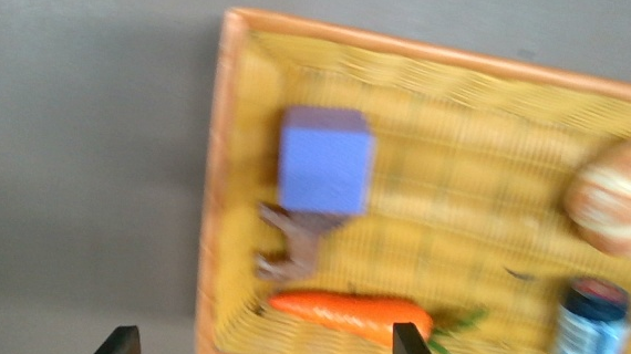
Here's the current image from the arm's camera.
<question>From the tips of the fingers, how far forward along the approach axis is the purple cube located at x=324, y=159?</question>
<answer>135mm</answer>
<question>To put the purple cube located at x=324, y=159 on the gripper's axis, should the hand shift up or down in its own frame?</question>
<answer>up</answer>
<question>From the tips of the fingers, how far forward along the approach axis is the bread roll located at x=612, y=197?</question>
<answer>148mm</answer>
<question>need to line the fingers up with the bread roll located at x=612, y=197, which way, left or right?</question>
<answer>right</answer>
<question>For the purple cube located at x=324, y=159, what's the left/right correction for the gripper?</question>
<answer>right: 31mm</answer>
